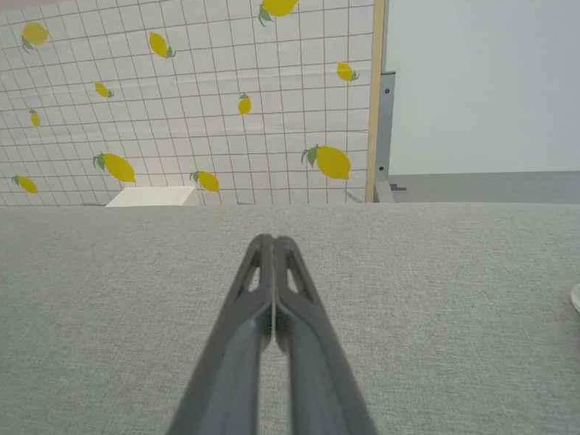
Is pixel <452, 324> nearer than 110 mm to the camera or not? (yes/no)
No.
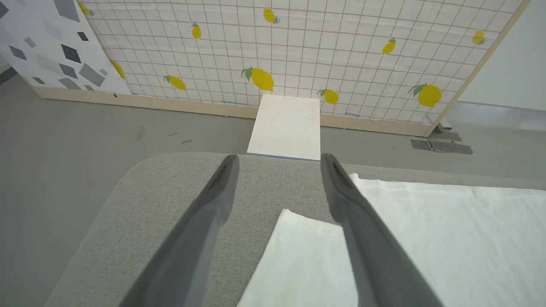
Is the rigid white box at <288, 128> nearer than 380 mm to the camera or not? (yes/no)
No.
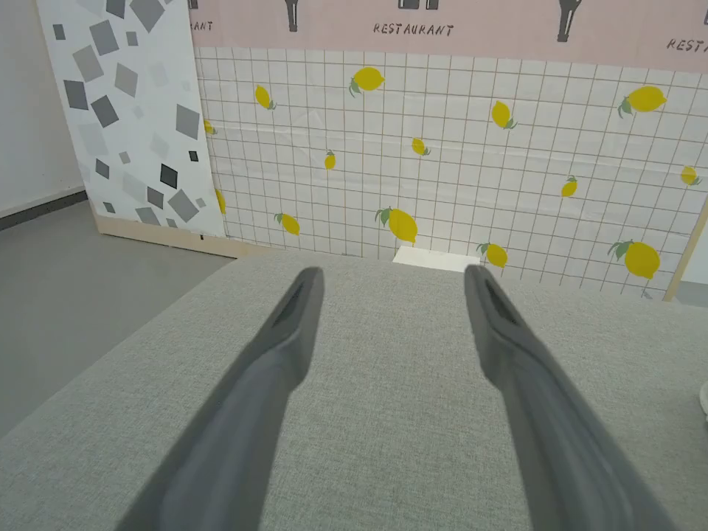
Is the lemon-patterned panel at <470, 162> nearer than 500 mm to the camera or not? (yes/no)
No.
